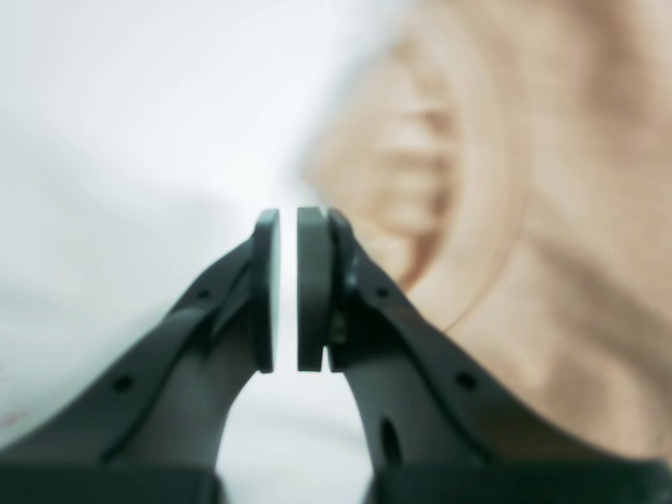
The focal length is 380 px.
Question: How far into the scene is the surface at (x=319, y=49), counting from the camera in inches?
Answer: 7.3

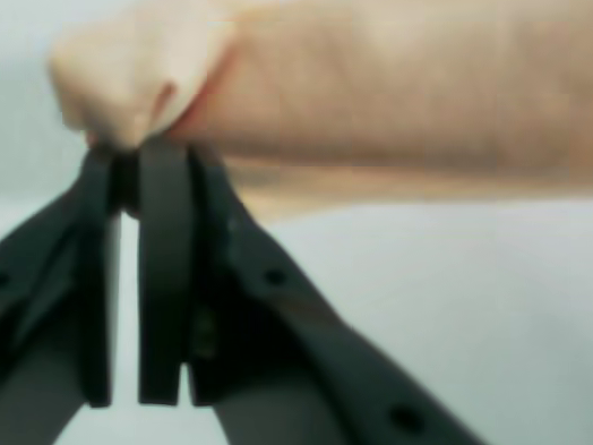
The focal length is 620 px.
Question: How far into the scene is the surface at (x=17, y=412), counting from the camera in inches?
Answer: 3.0

